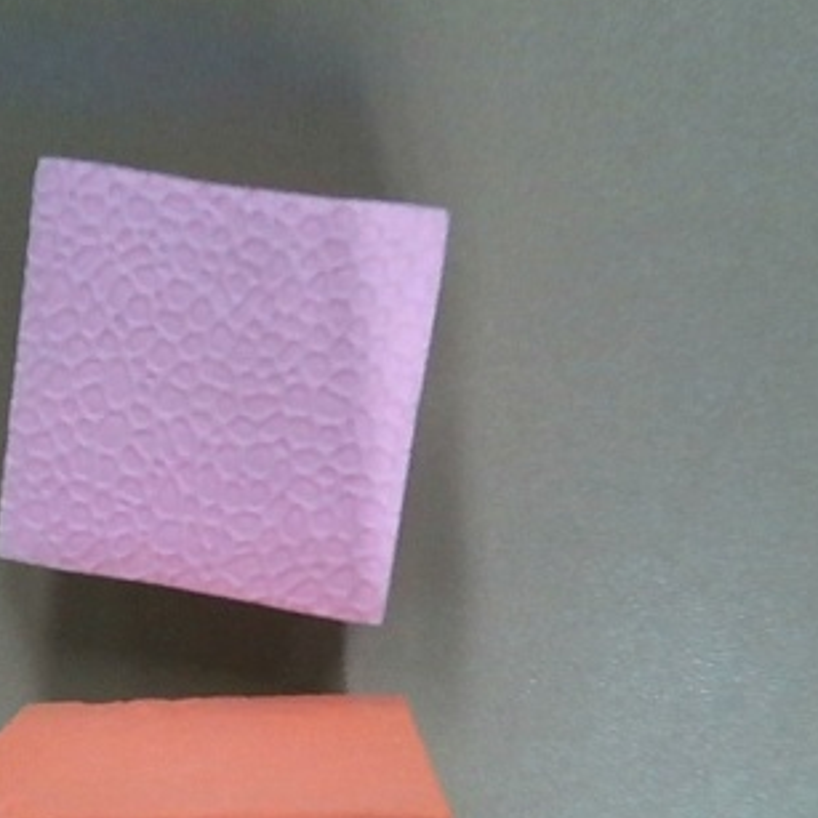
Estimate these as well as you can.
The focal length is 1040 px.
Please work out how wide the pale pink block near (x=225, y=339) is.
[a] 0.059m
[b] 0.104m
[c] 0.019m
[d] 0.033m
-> [a]
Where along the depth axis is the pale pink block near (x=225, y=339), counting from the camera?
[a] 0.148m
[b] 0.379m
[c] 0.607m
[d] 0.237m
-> [a]
